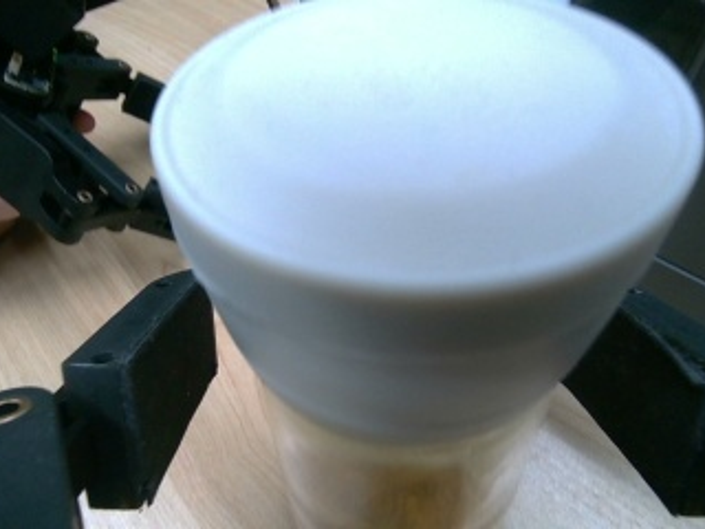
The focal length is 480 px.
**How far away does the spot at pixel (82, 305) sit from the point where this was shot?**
0.181 m

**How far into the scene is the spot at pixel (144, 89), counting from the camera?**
0.227 m

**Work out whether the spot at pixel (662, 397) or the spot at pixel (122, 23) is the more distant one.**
The spot at pixel (122, 23)

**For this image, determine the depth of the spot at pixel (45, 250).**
0.201 m

